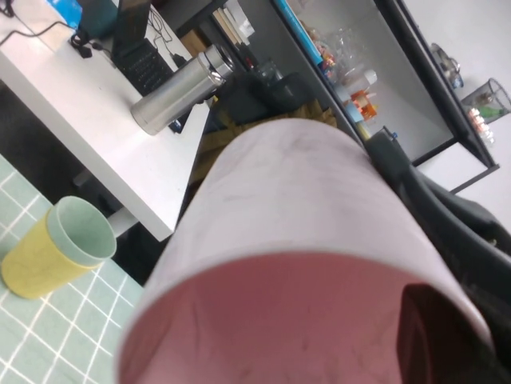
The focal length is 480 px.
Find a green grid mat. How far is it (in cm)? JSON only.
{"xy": [48, 344], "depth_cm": 50.3}
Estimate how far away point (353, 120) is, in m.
2.45
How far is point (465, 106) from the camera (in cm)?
271.0
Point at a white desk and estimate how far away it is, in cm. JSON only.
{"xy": [72, 104], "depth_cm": 85.1}
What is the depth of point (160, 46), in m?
1.58
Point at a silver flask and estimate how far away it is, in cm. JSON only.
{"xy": [180, 88], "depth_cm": 103.2}
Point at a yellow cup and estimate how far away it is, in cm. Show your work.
Position in the image: (48, 256)
Edge pixels: (35, 223), (79, 276)
Span in pixels = sqrt((79 - 35)^2 + (276 - 223)^2) = 69 px
True span ≈ 6.8 cm
Distance = focal length * true span / span in pixels = 480 * 6.8 / 69 = 47.3 cm
